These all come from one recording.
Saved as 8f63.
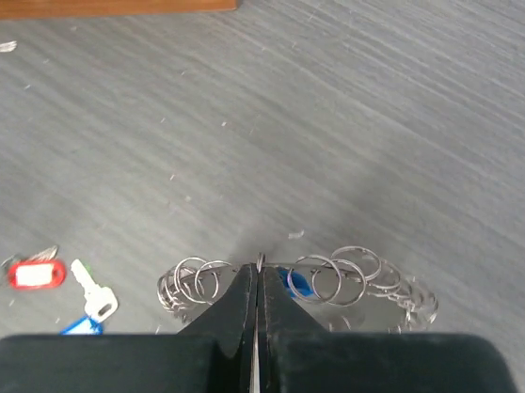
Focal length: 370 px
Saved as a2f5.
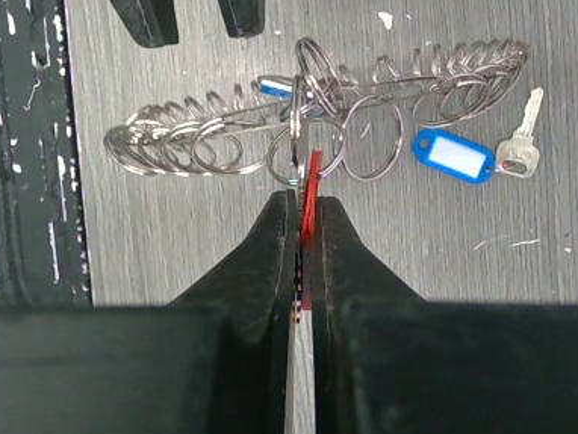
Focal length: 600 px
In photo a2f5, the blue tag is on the right.
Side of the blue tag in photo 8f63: left.
